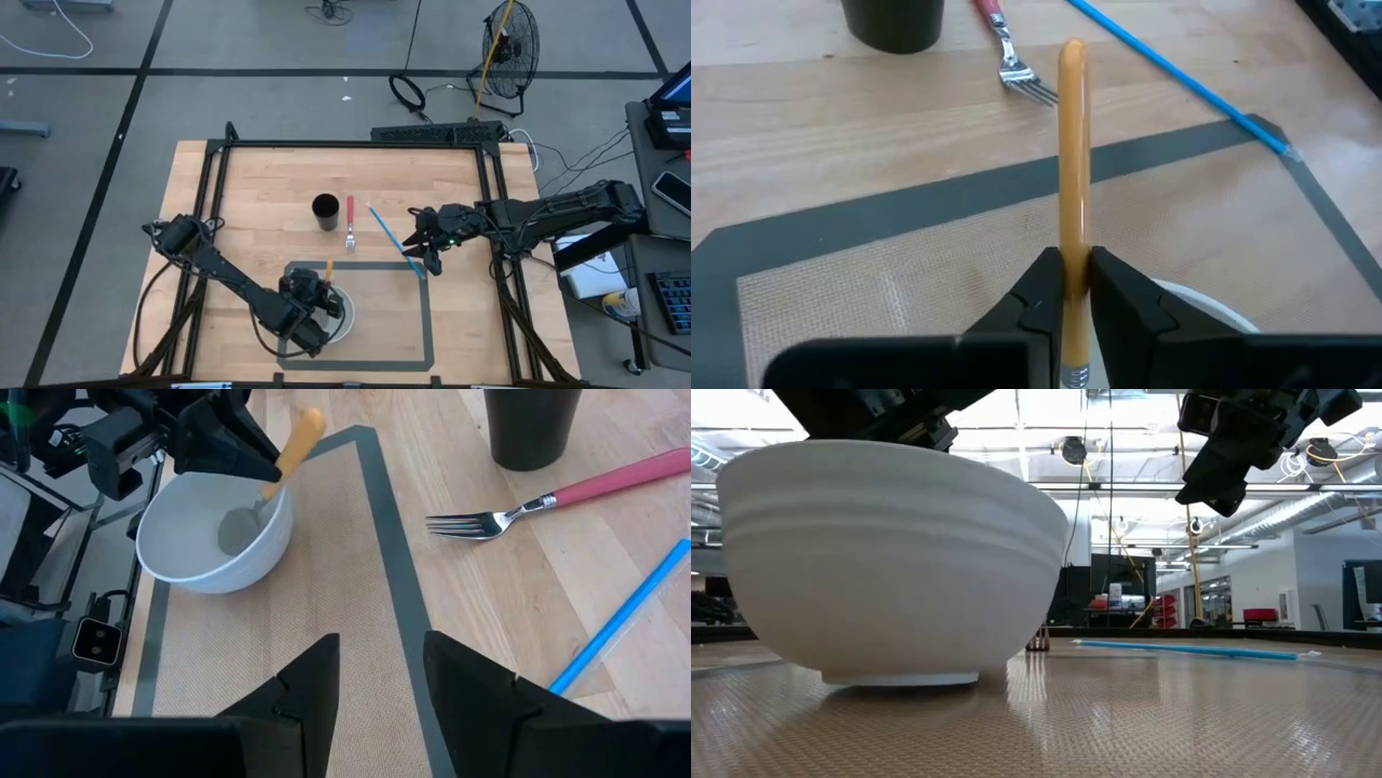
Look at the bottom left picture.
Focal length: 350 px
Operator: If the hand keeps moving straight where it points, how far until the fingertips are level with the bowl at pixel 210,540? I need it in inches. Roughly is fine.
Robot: ~11 in
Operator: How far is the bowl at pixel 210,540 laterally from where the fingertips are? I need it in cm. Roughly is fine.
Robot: 16 cm left
